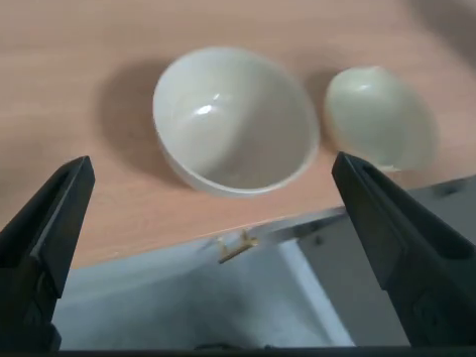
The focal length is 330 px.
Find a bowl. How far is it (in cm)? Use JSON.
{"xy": [378, 119], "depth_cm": 36.9}
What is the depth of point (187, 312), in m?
0.954
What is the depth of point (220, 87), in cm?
31.4
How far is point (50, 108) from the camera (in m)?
0.279
